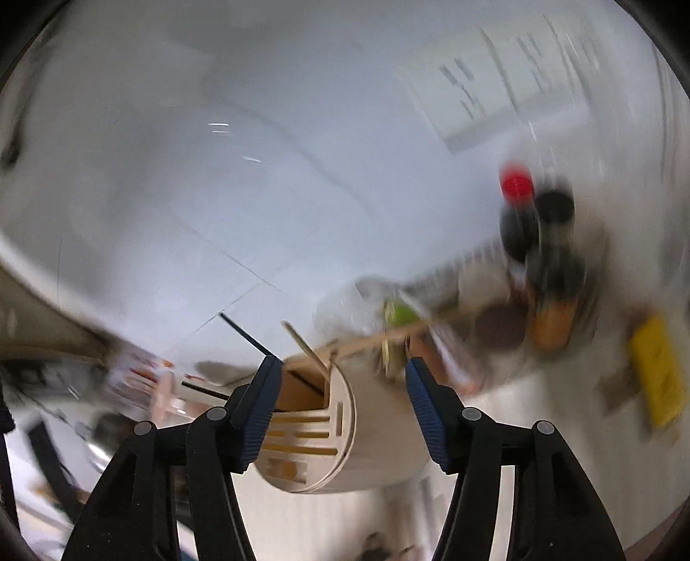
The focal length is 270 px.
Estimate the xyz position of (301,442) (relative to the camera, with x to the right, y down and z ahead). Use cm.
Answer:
(-3.7, 13.1, 20.5)

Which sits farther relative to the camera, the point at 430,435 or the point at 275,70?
the point at 275,70

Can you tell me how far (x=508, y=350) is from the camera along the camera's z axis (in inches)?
8.46

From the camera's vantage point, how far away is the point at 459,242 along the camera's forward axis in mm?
299

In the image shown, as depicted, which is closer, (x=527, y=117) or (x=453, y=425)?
(x=453, y=425)

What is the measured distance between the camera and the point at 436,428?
7.5cm

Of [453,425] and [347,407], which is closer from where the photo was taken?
[453,425]

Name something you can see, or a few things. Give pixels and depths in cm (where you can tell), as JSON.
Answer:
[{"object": "black stick", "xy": [248, 337]}, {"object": "round wooden holder", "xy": [328, 427], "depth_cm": 19.7}]

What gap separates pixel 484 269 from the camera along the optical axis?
30.9 centimetres

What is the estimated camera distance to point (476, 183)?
23.7 cm

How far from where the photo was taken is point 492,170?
0.733 feet

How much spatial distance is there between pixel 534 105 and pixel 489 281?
8.58 inches

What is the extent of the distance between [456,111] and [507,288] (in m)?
0.214

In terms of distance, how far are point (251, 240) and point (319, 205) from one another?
8.5 centimetres

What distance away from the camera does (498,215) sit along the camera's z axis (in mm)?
267

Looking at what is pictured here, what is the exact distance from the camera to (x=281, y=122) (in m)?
0.183

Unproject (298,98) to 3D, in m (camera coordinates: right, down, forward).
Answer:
(-0.036, -0.155, 0.168)

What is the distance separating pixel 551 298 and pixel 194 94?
13.76 inches
